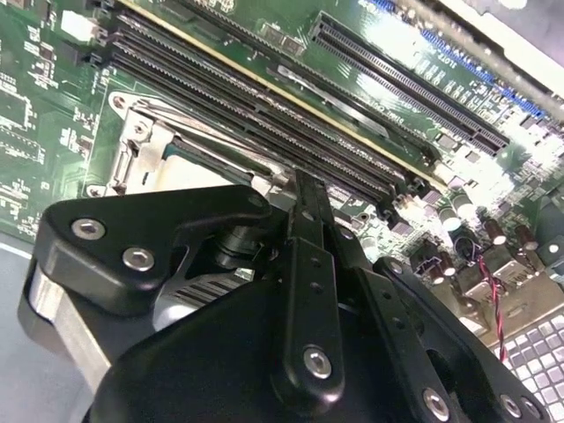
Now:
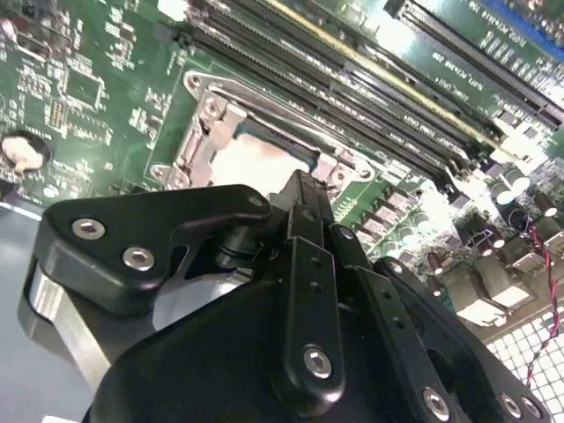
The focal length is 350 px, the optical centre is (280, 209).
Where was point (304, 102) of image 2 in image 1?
[231, 124]
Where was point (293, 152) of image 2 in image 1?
[225, 173]
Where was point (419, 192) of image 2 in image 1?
[365, 216]
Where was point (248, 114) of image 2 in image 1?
[175, 135]
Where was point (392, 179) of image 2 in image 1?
[334, 202]
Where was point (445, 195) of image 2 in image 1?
[385, 221]
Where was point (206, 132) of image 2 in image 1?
[136, 153]
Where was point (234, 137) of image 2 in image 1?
[164, 159]
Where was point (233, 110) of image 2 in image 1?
[160, 131]
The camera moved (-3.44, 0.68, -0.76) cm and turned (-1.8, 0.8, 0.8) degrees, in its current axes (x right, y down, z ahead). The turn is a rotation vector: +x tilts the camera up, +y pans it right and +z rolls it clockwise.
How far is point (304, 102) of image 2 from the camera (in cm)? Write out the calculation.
Same point in image 1: (231, 124)
Lens distortion: small
Corrected for the turn = (231, 124) rotated by (1.8, -0.8, -0.8) degrees = (224, 113)
Disparity in x = 224 − 304 = -80 px
Pixels from centre = 224 − 280 = -56 px
Depth = (focal length × move right − pixels from centre × move ahead) / disparity = (350 × (-3.44) − (-56) × (-0.76)) / (-80) = (-1204 − 42.56) / (-80) = -1246.56 / (-80) = 15.6 cm
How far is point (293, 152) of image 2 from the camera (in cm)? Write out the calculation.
Same point in image 1: (225, 173)
Lens distortion: small
Corrected for the turn = (225, 173) rotated by (1.8, -0.8, -0.8) degrees = (219, 163)
Disparity in x = 219 − 293 = -74 px
Pixels from centre = 219 − 280 = -61 px
Depth = (focal length × move right − pixels from centre × move ahead) / disparity = (350 × (-3.44) − (-61) × (-0.76)) / (-74) = (-1204 − 46.36) / (-74) = -1250.36 / (-74) = 16.9 cm
